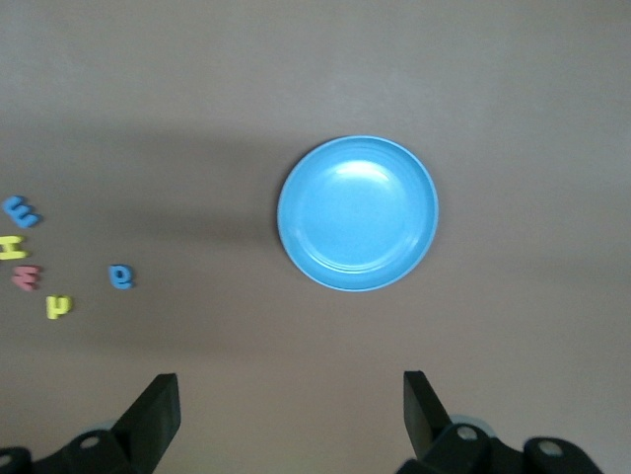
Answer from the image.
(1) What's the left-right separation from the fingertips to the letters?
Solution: 0.245 m to the left.
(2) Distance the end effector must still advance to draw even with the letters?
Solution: 0.341 m.
